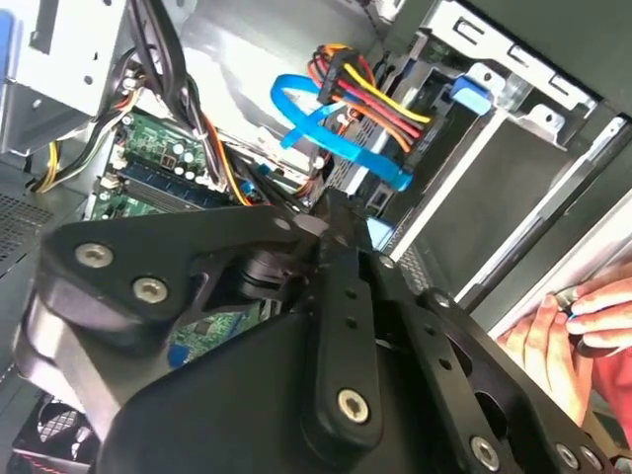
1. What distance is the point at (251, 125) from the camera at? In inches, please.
Roughly 12.8 in.
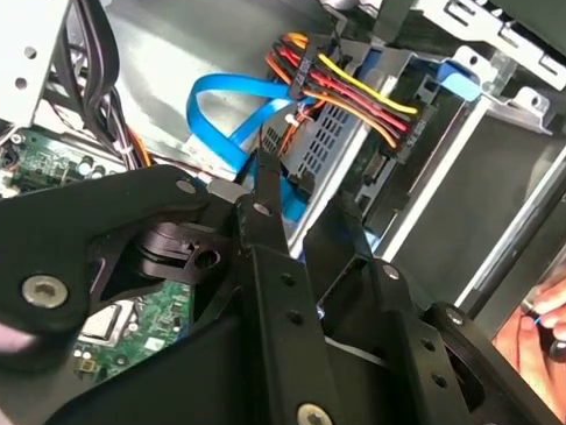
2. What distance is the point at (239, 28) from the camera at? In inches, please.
Roughly 12.0 in.
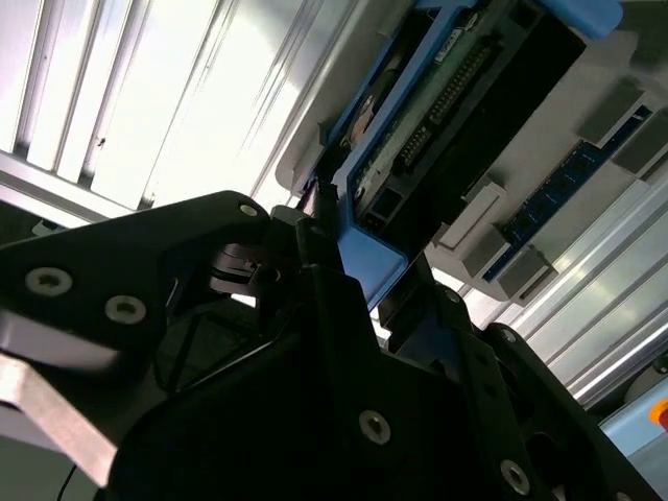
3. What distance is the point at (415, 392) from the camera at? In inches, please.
Roughly 3.3 in.
